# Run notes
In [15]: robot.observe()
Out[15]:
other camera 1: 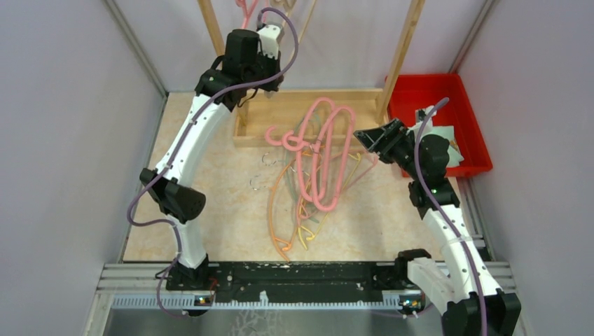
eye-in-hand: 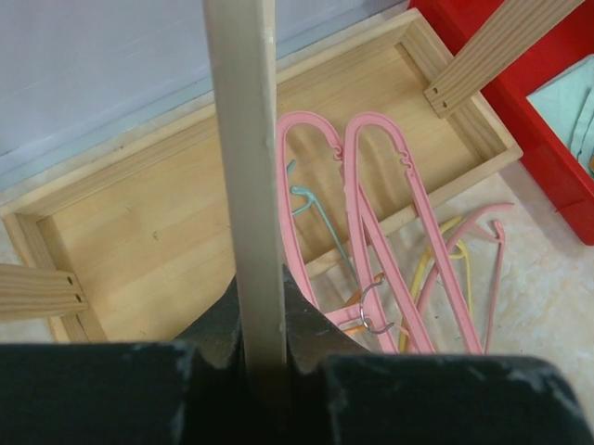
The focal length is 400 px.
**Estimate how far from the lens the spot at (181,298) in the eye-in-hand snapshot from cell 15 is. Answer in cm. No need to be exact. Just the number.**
46

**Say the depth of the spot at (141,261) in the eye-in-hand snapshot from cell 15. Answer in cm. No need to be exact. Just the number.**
46

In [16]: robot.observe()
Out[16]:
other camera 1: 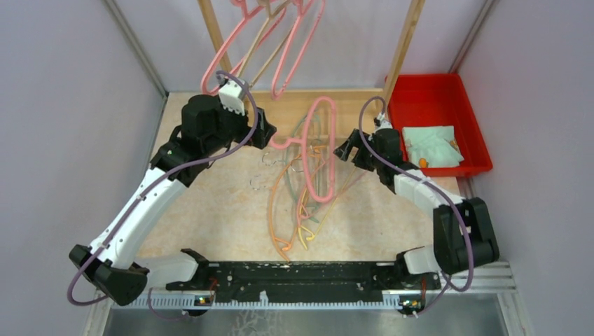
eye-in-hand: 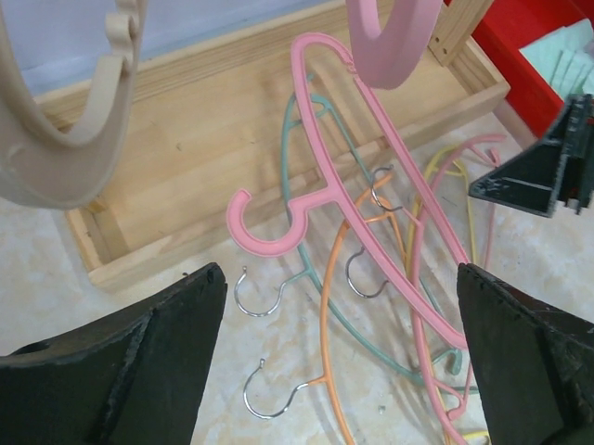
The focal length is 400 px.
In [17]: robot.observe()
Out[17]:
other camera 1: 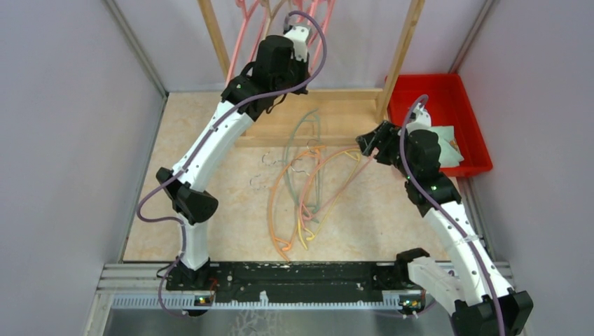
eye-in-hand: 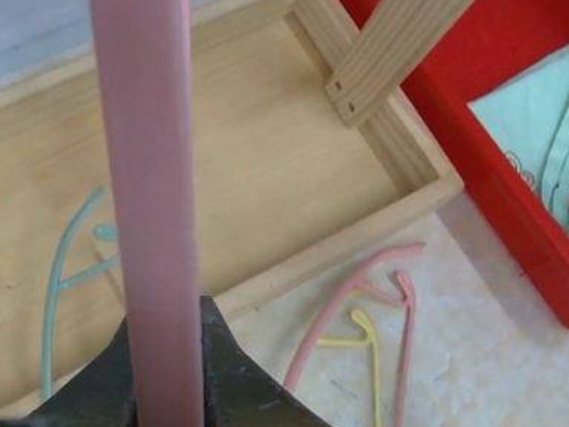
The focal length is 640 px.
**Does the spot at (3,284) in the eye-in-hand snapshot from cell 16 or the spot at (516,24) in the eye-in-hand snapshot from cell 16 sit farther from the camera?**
spot at (516,24) in the eye-in-hand snapshot from cell 16

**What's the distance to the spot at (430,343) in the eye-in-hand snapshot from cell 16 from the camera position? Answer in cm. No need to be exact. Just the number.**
45

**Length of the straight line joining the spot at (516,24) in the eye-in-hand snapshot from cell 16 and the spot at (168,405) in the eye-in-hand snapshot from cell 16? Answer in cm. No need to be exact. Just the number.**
77

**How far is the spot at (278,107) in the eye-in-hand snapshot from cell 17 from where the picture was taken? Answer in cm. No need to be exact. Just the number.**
57

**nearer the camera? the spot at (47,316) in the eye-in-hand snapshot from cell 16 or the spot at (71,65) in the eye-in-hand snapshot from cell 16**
spot at (47,316) in the eye-in-hand snapshot from cell 16

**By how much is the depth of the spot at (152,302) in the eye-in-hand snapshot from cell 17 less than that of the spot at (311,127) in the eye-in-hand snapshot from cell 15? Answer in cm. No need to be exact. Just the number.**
45

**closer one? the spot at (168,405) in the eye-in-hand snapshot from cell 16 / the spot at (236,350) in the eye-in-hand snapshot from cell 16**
spot at (168,405) in the eye-in-hand snapshot from cell 16

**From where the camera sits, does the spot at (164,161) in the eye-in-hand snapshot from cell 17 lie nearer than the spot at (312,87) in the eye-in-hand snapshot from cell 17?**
Yes.

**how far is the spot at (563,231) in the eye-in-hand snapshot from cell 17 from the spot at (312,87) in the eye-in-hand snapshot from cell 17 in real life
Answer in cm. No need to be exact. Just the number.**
23

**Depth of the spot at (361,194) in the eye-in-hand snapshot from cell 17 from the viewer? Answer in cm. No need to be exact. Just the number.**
56

